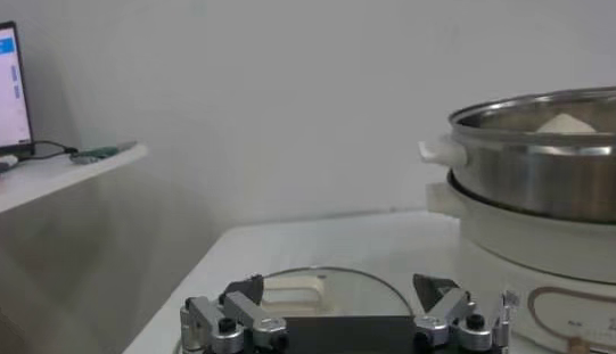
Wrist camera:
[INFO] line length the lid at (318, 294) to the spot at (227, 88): 0.48 m
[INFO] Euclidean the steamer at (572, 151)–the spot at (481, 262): 0.16 m
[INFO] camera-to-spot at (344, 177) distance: 0.76 m
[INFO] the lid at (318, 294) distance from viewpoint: 0.42 m
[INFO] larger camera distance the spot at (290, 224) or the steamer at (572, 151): The spot at (290, 224)
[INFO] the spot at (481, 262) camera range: 0.39 m
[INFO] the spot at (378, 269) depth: 0.56 m
